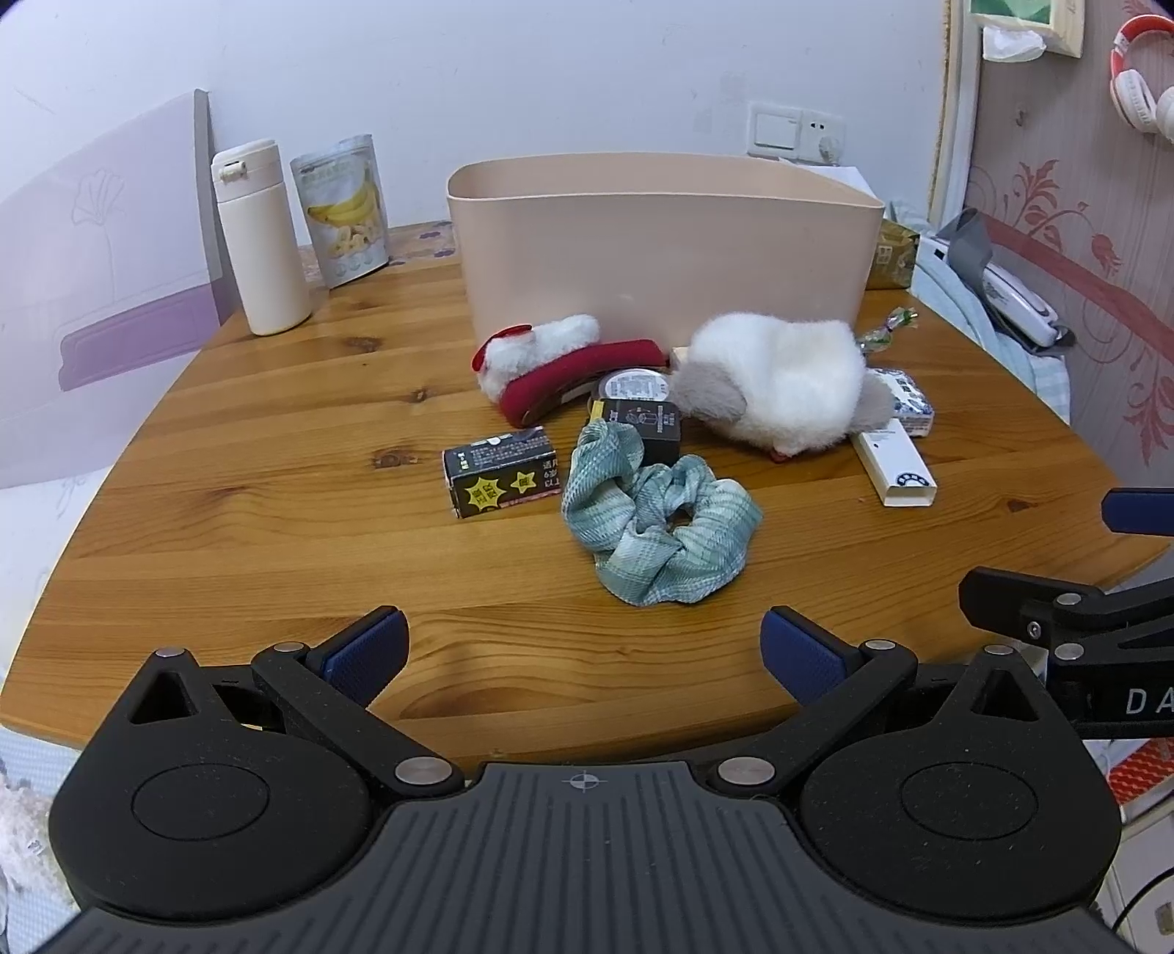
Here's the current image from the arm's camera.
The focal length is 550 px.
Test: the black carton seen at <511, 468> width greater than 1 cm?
yes
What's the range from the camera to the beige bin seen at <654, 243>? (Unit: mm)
About 281 mm.
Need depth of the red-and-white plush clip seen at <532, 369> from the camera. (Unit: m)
It's about 0.280 m away.
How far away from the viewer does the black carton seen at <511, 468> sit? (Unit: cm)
The depth is 24.2 cm.
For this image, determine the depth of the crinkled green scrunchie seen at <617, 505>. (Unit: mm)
About 205 mm from the camera.
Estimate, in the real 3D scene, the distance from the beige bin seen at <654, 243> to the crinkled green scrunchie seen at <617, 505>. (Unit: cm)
It's about 16.1 cm.
